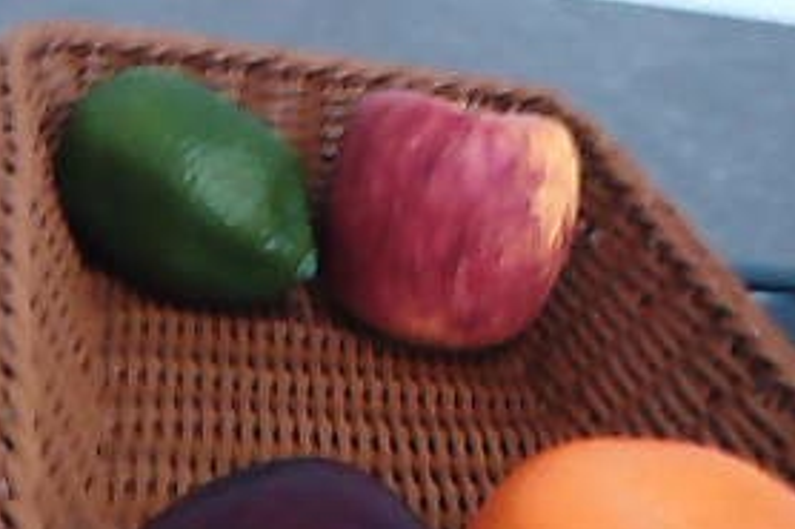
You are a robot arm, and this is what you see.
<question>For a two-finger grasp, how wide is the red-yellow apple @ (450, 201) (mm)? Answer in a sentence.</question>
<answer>The true width of the red-yellow apple @ (450, 201) is 68mm.</answer>
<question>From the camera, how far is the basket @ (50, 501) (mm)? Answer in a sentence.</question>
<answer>In this image, the depth of the basket @ (50, 501) is roughly 229mm.</answer>
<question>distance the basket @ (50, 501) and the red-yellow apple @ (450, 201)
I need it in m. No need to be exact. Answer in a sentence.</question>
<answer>From the basket @ (50, 501) to the red-yellow apple @ (450, 201) it is 0.16m.</answer>
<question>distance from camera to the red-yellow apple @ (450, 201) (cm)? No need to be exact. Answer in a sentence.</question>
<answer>From the lens, the red-yellow apple @ (450, 201) is about 34cm away.</answer>
